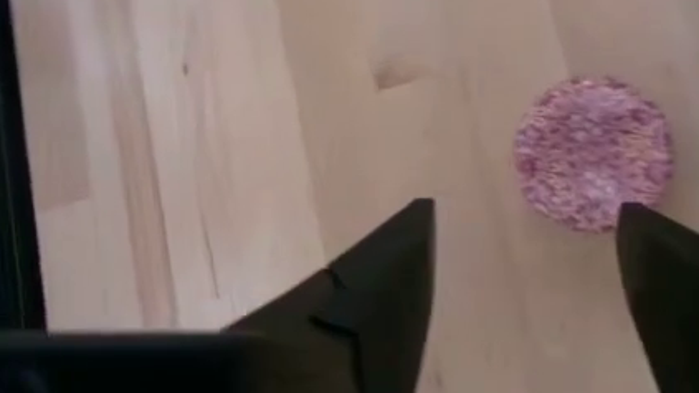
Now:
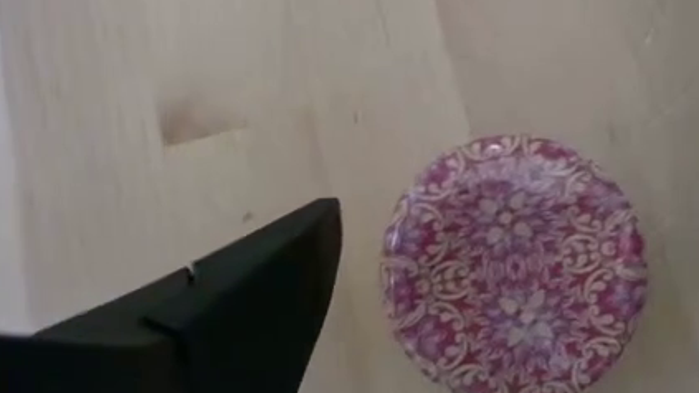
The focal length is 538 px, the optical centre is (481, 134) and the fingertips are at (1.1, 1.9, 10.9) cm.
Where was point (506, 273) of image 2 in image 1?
[587, 157]
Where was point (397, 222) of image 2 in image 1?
[522, 127]
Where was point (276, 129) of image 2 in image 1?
[444, 76]
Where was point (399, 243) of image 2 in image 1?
[523, 140]
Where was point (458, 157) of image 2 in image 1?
[558, 89]
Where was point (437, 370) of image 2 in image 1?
[547, 210]
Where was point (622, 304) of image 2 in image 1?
[657, 175]
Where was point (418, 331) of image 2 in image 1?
[536, 189]
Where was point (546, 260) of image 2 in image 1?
[611, 149]
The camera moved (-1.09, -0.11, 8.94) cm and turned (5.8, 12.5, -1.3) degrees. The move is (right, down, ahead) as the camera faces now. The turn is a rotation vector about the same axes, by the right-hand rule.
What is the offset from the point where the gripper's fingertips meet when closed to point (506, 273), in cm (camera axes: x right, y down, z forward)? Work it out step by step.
In image 1: (587, 157)
Lens distortion: small
With the camera's turn undone = (587, 157) rotated by (-5.8, -12.5, 1.3) degrees = (467, 212)
Parallax in y = 212 − 273 = -61 px
Pixels from centre = 212 − 134 = 78 px
Depth = (focal length × move down − pixels from centre × move ahead) / parallax = (538 × (-0.11) − 78 × 8.94) / (-61) = (-59.18 − 697.32) / (-61) = -756.5 / (-61) = 12.4 cm
Right of the camera = (x − centre x) × depth / focal length = (506 − 481) × 12.4 / 538 = 0.6 cm
Down from the camera = (y − centre y) × depth / focal length = (273 − 134) × 12.4 / 538 = 3.2 cm
Offset = (right, down, depth) − fingertips = (0.6, 3.2, 12.4) − (1.1, 1.9, 10.9) = (-0.5, 1.3, 1.5) cm
Would closing now pinch that exact spot? maybe
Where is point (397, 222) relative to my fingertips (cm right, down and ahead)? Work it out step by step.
In image 1: (522, 127)
Lens distortion: small
With the camera's turn undone = (522, 127) rotated by (-5.8, -12.5, 1.3) degrees = (403, 182)
Parallax in y = 182 − 222 = -40 px
Pixels from centre = 182 − 134 = 48 px
Depth = (focal length × move down − pixels from centre × move ahead) / parallax = (538 × (-0.11) − 48 × 8.94) / (-40) = (-59.18 − 429.12) / (-40) = -488.3 / (-40) = 12.2 cm
Right of the camera = (x − centre x) × depth / focal length = (397 − 481) × 12.2 / 538 = -1.9 cm
Down from the camera = (y − centre y) × depth / focal length = (222 − 134) × 12.2 / 538 = 2.0 cm
Offset = (right, down, depth) − fingertips = (-1.9, 2.0, 12.2) − (1.1, 1.9, 10.9) = (-3.0, 0.1, 1.3) cm
Would closing now pinch that exact spot? maybe
